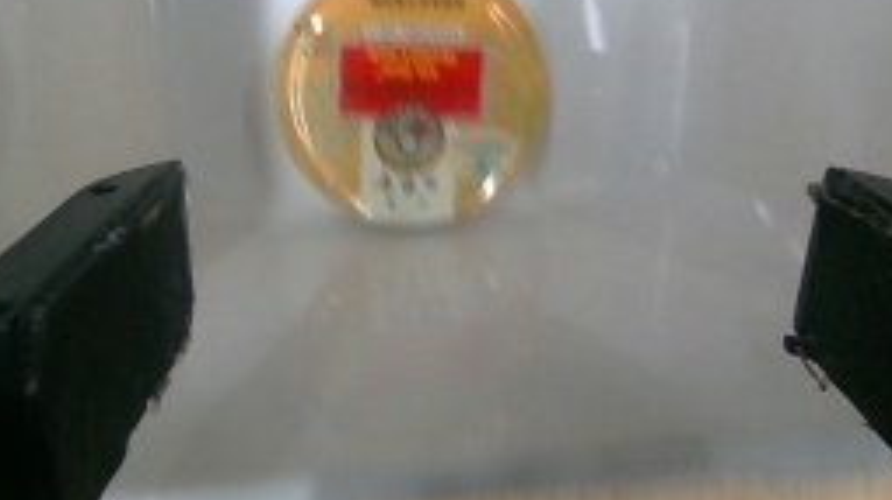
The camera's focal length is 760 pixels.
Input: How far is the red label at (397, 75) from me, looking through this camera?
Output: About 21.5 centimetres
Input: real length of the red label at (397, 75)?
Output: About 4.0 centimetres
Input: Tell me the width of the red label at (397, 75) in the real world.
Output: About 1.6 centimetres
